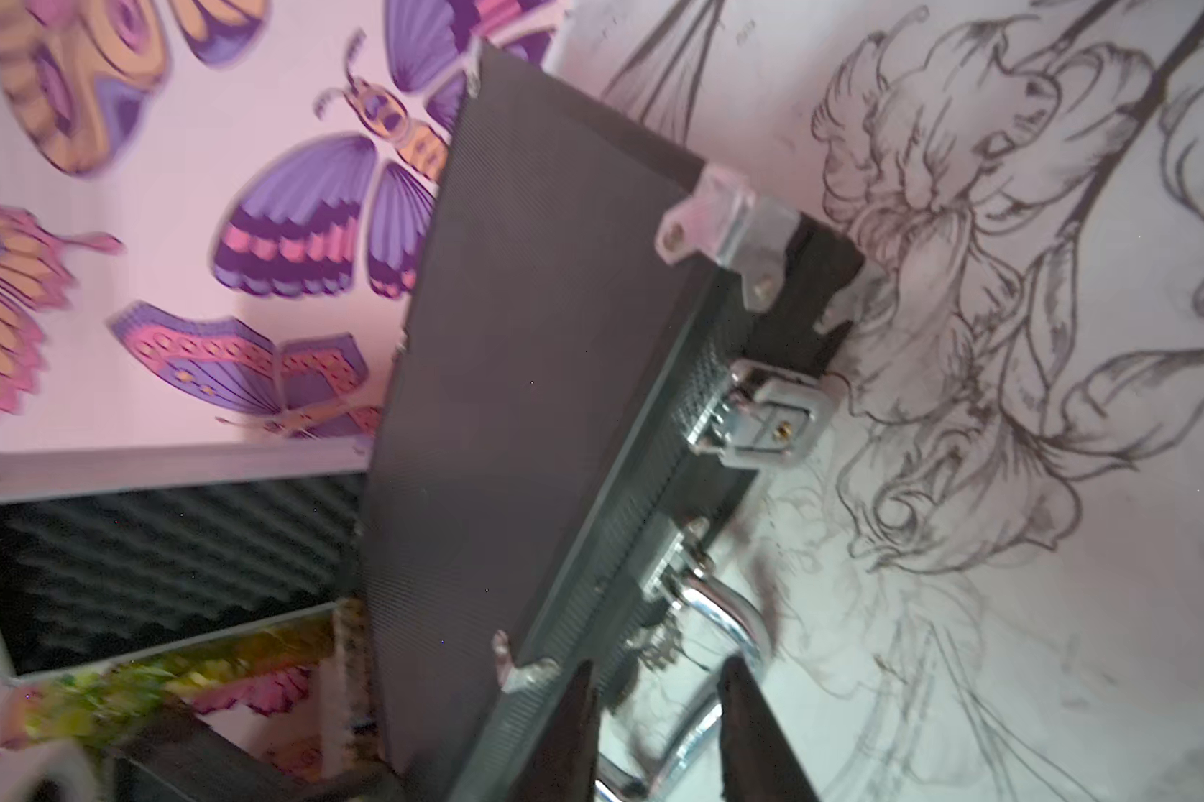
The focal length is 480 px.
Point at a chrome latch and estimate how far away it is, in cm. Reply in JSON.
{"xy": [763, 425], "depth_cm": 12.4}
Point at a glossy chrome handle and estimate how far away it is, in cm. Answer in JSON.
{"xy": [633, 793], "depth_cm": 19.1}
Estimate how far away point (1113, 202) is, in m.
0.101
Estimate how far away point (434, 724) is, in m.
0.203
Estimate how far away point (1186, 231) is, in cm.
9.3
